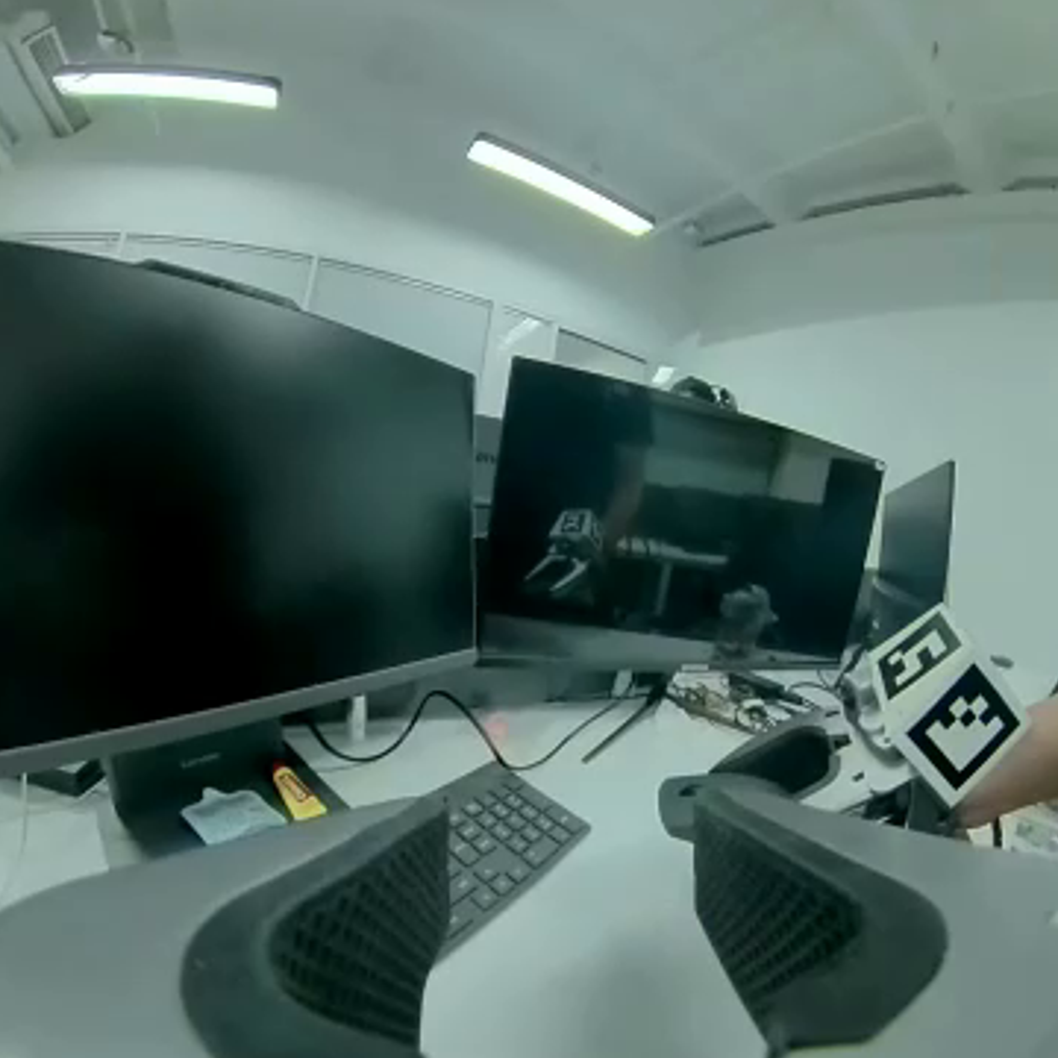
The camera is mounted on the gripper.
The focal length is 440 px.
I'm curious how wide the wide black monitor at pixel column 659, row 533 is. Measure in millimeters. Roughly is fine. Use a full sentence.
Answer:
The wide black monitor at pixel column 659, row 533 is approximately 358 mm in width.
